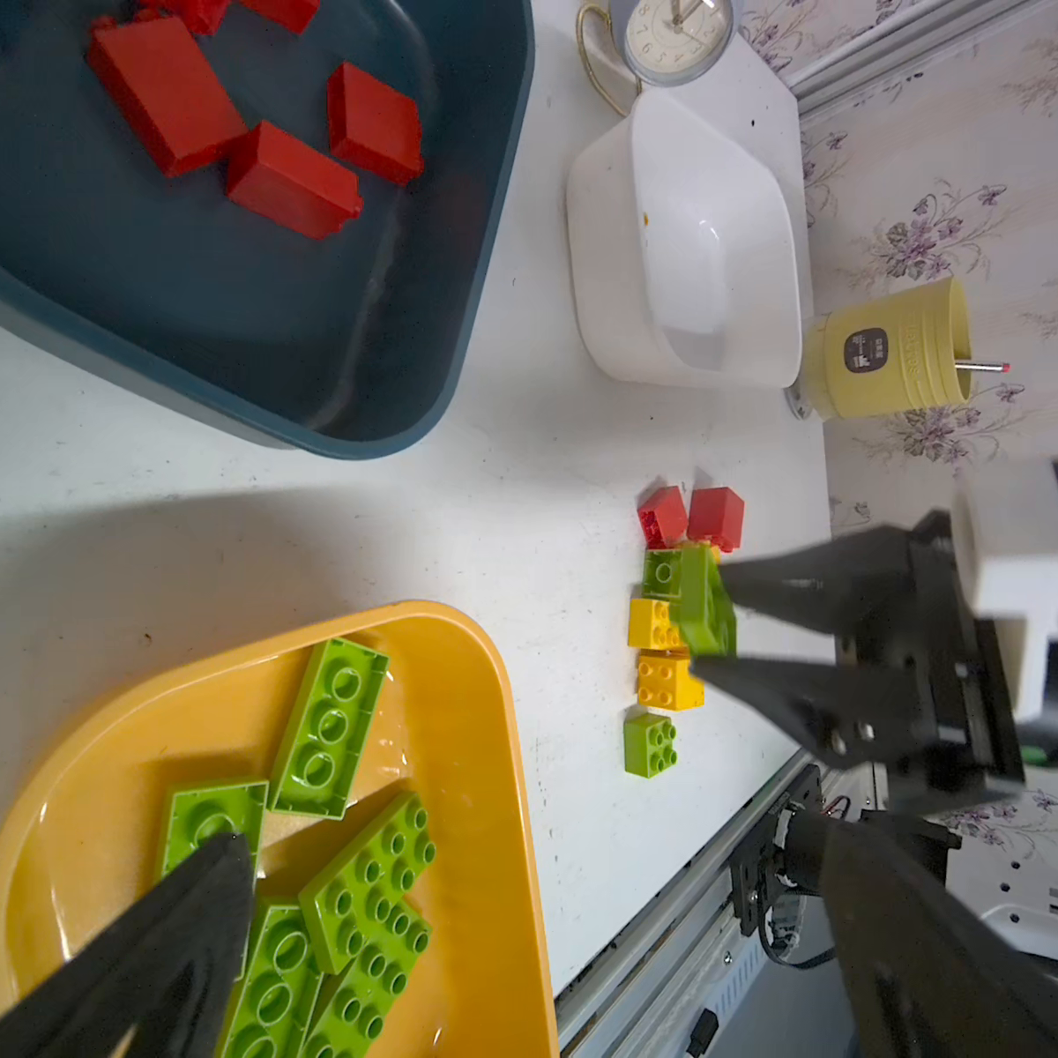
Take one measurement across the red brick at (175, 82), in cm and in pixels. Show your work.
True size ≈ 3.5 cm
Edge pixels: (125, 116), (207, 61)
Size in pixels = √((207 − 125)² + (116 − 61)²) = 99 px
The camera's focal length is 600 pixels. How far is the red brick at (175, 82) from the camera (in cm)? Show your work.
Distance = focal length × true size ÷ size in pixels = 600 × 3.5 ÷ 99 = 21.2 cm
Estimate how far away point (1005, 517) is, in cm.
15.4
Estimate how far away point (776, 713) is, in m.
0.238
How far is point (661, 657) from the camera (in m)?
0.424
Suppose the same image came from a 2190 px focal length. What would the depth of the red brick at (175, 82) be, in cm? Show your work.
Distance = focal length × true size ÷ size in pixels = 2190 × 3.5 ÷ 99 = 77.4 cm
